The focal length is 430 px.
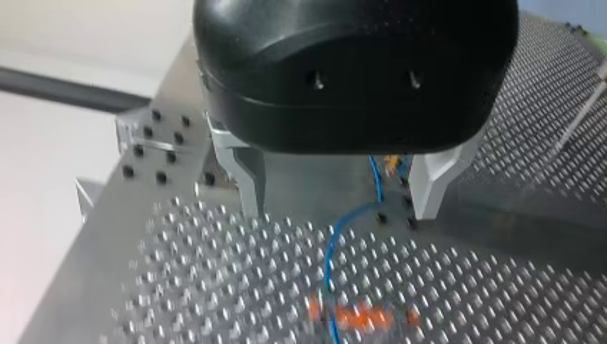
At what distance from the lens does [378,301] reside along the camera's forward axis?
353 millimetres

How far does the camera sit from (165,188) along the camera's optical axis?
0.394 meters

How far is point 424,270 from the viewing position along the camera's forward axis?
0.389m

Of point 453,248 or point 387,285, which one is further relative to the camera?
point 453,248

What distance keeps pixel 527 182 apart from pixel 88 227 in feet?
1.553

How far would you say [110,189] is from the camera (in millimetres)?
380

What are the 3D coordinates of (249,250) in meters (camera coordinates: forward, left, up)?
(0.364, 0.049, -0.054)

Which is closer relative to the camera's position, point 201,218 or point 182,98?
point 201,218

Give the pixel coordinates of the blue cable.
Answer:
(329, 244)

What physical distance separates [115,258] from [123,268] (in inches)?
0.46

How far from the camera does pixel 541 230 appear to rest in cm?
46.4

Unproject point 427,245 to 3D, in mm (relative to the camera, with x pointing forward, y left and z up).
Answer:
(412, -113, -57)

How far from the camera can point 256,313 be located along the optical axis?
0.323 m

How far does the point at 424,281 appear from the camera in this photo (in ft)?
1.242

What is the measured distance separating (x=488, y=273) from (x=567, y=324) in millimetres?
75

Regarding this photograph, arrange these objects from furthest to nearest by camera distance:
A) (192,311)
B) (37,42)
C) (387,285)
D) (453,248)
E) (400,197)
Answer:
(37,42) > (400,197) > (453,248) > (387,285) > (192,311)

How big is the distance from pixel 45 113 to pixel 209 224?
0.258 m

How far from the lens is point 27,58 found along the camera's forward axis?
1649 millimetres
